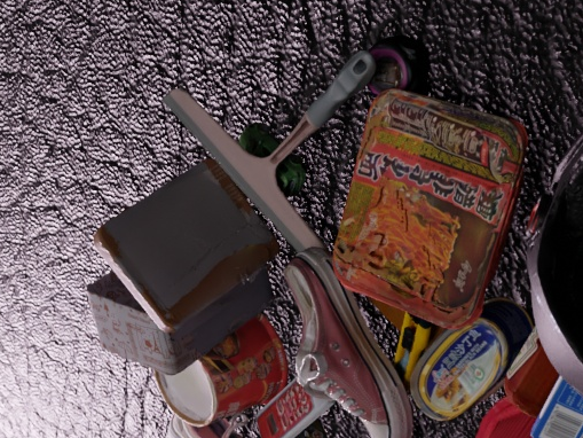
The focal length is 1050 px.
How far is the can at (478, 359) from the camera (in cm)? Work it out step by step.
Edge pixels: (415, 402), (528, 317)
Actual size ≈ 13.7 cm
Size in pixels = √((528 − 415)² + (402 − 317)²) = 141 px
Depth = focal length × actual size / size in pixels = 1050 × 13.7 / 141 = 102.0 cm
